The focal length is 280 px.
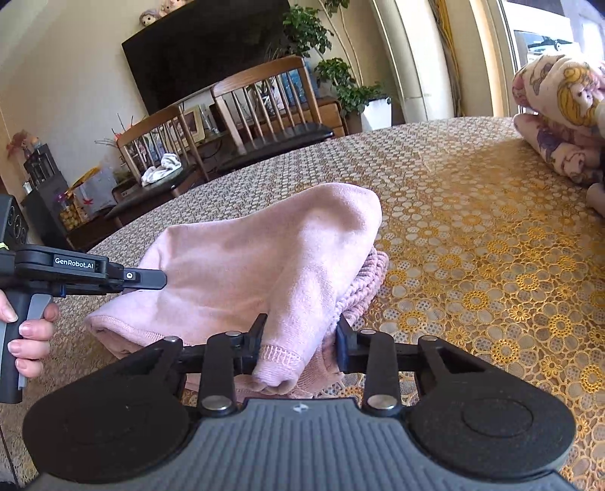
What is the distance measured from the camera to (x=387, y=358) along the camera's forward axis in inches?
3.04

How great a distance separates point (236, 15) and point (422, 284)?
6.327 ft

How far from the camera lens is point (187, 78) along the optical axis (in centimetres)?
153.0

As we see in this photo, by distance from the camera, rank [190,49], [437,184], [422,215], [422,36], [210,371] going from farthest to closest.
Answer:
[190,49]
[422,36]
[437,184]
[422,215]
[210,371]

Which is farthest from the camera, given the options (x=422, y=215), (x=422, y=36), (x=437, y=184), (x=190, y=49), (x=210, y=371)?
(x=190, y=49)

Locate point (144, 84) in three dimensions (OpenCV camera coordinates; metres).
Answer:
(-1.107, -1.200, 1.526)

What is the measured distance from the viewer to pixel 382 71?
1421 mm

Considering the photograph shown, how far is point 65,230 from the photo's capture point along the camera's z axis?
6.254 ft

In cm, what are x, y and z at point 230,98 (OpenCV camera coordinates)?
(-47.1, -105.4, 168.6)

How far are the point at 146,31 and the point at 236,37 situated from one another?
0.688 m

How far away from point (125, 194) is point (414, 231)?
6.828 ft

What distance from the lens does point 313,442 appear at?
0.152ft

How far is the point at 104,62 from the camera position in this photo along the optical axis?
4.542 ft

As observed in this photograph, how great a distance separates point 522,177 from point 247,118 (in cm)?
180.3

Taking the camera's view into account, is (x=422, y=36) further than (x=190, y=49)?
No

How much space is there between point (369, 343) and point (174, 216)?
20.52 inches

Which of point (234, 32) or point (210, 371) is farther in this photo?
point (234, 32)

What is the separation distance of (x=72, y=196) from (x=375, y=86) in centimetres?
248.4

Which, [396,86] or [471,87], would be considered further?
[396,86]

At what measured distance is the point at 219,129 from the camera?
1743 mm

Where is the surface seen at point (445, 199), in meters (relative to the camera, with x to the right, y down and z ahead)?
(0.157, -0.057, 0.273)

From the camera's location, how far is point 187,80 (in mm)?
1539

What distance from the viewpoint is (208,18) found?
127.9 cm
